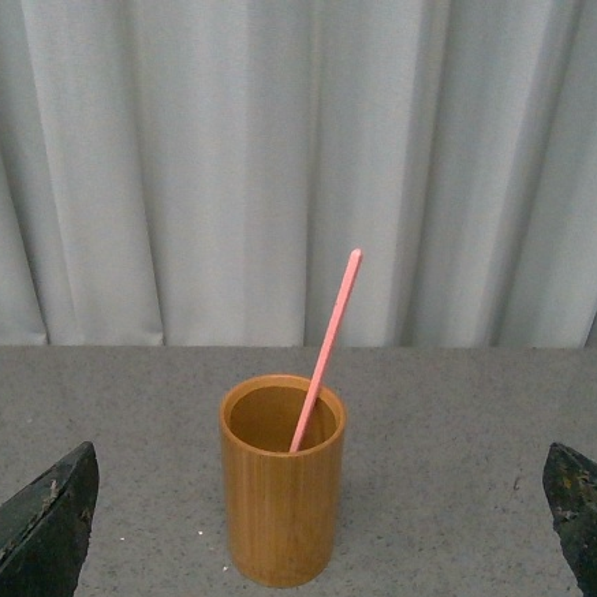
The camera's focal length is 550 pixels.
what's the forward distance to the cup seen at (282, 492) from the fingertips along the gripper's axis 6.5 in.
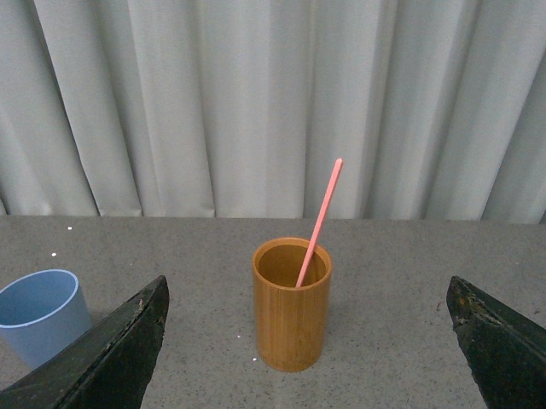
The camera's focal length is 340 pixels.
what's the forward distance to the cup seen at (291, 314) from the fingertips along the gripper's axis 6.3 in.
